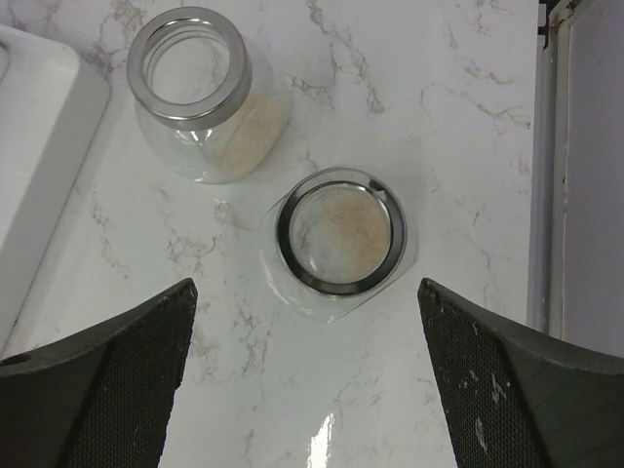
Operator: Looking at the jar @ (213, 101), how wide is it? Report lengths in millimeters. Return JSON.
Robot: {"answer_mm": 124}
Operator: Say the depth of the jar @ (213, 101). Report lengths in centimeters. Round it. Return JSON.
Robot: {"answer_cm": 21}
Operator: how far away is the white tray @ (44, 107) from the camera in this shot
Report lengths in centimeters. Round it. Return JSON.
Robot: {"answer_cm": 32}
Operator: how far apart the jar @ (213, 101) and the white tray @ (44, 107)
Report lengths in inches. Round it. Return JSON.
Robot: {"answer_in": 8}
